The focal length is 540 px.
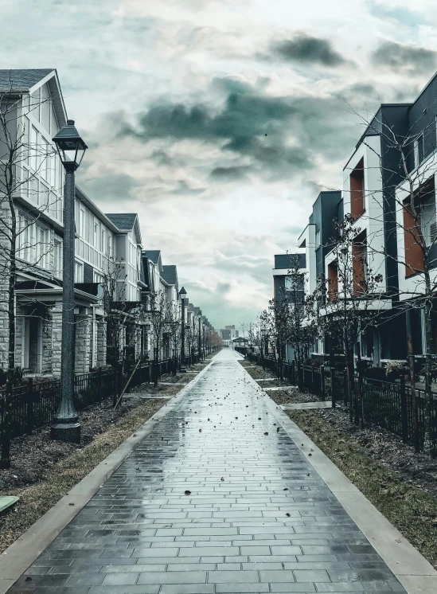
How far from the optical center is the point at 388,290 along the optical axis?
2683cm

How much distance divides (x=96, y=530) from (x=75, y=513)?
26.4 inches

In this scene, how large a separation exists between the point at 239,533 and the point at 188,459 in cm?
379

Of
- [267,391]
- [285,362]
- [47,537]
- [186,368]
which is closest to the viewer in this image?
[47,537]

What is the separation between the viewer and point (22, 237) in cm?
2267

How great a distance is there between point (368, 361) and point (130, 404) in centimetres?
1681

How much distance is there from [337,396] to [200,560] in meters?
13.3

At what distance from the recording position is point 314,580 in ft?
14.5

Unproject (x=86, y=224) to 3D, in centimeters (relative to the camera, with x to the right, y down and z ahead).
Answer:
(-816, -445, 3316)

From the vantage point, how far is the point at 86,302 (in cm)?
2567

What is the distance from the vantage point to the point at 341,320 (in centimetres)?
1541

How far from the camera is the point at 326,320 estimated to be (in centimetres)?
1969

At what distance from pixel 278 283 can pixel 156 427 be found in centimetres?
5546

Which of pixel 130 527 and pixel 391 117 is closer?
pixel 130 527

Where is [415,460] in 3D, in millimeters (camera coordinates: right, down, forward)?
(3217, 2677, 8789)

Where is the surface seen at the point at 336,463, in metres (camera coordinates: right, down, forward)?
(1.94, 2.73, 8.84)

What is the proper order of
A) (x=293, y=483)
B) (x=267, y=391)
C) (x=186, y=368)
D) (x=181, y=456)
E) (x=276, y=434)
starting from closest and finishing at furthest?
(x=293, y=483), (x=181, y=456), (x=276, y=434), (x=267, y=391), (x=186, y=368)

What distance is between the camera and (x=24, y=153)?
21.1 meters

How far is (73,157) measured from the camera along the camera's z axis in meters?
11.0

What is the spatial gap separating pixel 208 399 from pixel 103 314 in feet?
51.0

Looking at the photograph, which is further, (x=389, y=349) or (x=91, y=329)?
(x=91, y=329)

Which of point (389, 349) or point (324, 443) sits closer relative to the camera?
point (324, 443)

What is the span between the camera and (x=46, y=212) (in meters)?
23.5
